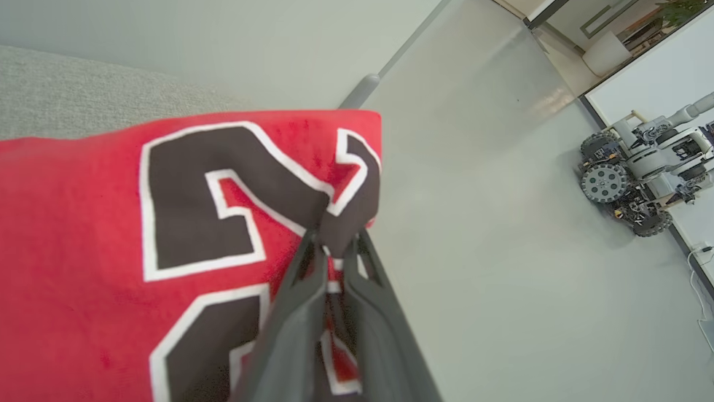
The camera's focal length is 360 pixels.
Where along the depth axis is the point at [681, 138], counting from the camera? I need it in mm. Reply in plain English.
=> The point at [681, 138] lies at roughly 2059 mm from the camera.
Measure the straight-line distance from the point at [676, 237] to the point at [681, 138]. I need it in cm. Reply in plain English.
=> The distance of the point at [676, 237] from the point at [681, 138] is about 89 cm.
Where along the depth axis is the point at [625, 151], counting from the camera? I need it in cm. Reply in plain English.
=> Along the camera's viewing axis, the point at [625, 151] is 221 cm out.
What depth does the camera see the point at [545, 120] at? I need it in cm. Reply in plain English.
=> The point at [545, 120] lies at roughly 231 cm from the camera.
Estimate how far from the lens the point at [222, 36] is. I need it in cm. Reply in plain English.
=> The camera sees the point at [222, 36] at a depth of 53 cm.
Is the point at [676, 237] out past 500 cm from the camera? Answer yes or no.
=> No
